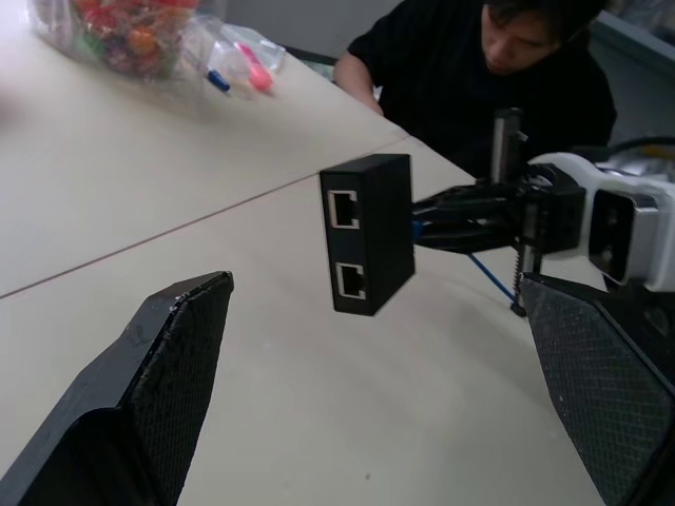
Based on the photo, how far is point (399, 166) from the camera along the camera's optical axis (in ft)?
0.548

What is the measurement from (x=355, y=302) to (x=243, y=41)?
2.134 feet

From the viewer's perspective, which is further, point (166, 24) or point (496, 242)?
point (166, 24)

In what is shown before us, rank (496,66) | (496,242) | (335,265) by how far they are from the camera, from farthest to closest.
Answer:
(496,66) > (496,242) > (335,265)

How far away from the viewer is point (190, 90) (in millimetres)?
435

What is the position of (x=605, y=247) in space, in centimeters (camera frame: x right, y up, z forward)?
(12.6, 0.4, 19.3)

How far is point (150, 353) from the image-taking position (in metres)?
0.063

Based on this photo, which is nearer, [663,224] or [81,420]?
[81,420]

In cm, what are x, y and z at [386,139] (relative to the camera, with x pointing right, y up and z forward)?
(7.9, 18.5, 66.7)

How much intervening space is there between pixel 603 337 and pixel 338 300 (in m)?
0.107

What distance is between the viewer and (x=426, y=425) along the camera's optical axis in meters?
0.237

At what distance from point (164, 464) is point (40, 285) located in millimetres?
180

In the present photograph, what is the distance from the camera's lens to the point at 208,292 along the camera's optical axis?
0.084 meters

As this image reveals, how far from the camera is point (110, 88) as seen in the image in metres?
0.360

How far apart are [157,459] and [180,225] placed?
0.232 meters

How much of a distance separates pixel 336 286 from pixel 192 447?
95mm

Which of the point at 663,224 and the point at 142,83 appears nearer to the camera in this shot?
the point at 663,224

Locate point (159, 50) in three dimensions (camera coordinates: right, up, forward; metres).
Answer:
(-0.168, 0.196, 0.392)

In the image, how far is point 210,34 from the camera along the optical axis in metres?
0.418

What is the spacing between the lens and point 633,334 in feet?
0.217

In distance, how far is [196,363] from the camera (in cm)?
7.7

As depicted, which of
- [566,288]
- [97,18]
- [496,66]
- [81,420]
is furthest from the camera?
[496,66]

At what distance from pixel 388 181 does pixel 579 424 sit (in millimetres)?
107
